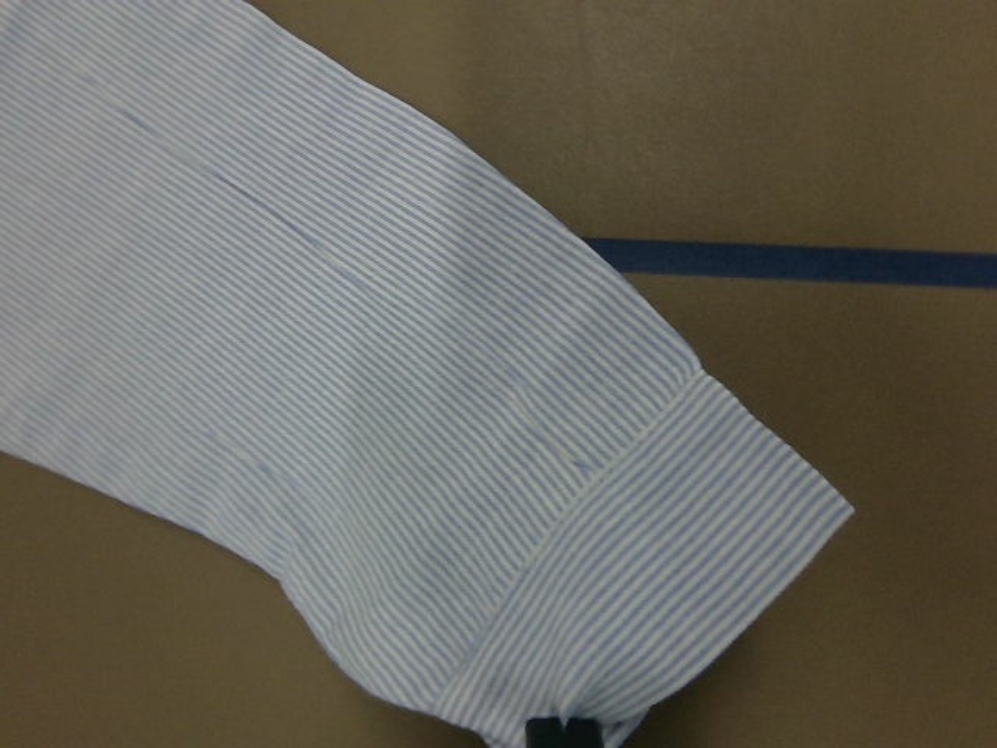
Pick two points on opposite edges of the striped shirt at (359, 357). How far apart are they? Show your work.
Physical size ≈ 14.0 cm
Endpoints: (233, 551), (487, 164)
Apparent size = √((487 − 233)² + (551 − 164)²) = 463 px
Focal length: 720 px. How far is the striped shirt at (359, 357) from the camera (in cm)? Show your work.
Distance from the camera = focal length × physical size / apparent size = 720 × 14.0 / 463 = 21.8 cm
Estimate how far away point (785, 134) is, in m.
0.210
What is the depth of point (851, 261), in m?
0.206
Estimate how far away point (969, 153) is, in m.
0.204
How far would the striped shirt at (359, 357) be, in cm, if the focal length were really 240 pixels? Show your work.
Distance from the camera = focal length × physical size / apparent size = 240 × 14.0 / 463 = 7.3 cm
